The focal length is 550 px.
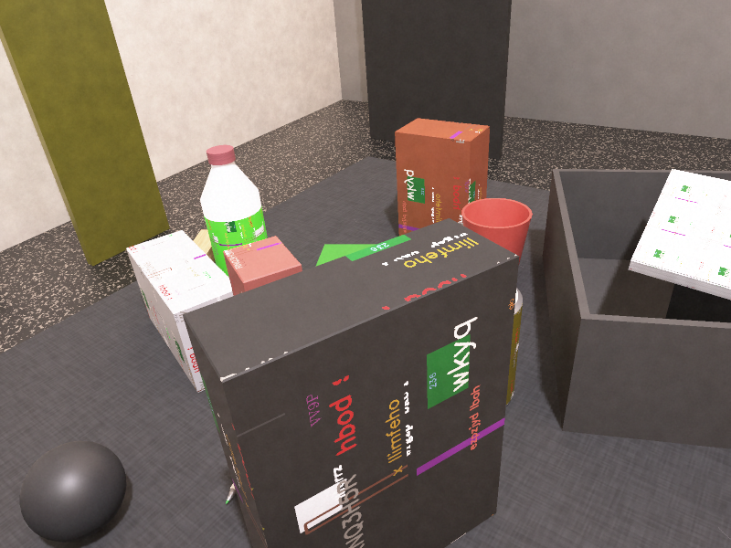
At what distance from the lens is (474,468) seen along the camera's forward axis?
367 millimetres

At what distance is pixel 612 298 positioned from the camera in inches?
24.67

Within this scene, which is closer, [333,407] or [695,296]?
[333,407]

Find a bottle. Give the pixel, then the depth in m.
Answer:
[230,205], 0.615 m

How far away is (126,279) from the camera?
218.9 centimetres

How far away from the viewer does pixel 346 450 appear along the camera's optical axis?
0.945 ft

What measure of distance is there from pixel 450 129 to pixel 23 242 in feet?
8.21

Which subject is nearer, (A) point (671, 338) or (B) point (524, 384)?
(A) point (671, 338)

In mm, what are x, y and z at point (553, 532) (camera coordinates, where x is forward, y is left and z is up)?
(397, -135, -186)

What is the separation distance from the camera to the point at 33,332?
192.5 centimetres

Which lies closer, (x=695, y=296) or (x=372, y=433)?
(x=372, y=433)

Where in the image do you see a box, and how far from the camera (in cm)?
[365,392], 27.6 cm

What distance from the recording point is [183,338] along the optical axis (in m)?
0.51

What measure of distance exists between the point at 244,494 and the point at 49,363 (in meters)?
0.41

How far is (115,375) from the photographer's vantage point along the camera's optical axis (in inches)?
22.71

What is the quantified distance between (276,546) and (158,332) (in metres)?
0.40

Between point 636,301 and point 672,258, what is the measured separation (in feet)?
0.45

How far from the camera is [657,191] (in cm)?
64.0

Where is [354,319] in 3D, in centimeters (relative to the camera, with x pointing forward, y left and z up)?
(25.7, 0.5, -2.1)
